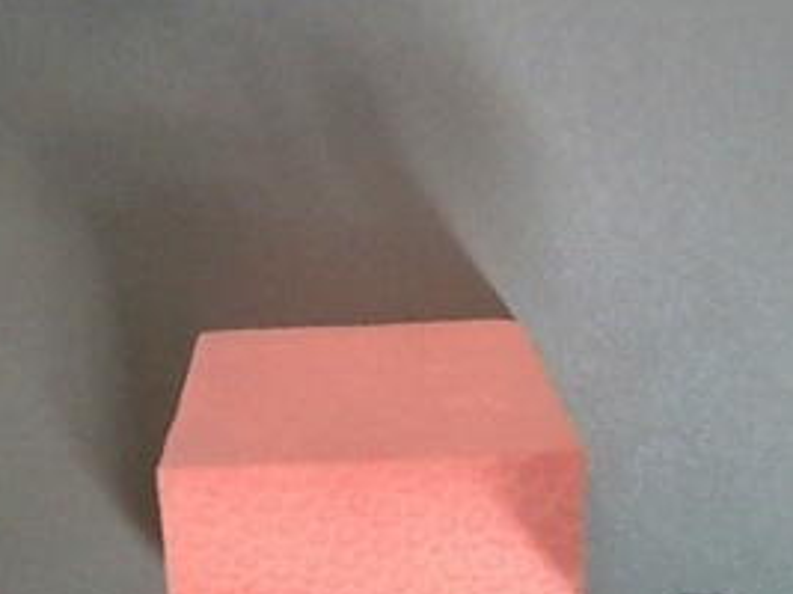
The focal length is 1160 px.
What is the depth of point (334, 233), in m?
0.211
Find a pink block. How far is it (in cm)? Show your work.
Pixel: (372, 488)
Opposite edges: (171, 589), (580, 562)
Apparent size = sqrt((580 - 171)**2 + (589 - 562)**2) = 410 px
Physical size ~ 5.6 cm
Distance = focal length * physical size / apparent size = 1160 * 5.6 / 410 = 15.8 cm
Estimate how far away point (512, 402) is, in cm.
17.3
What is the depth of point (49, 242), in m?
0.207
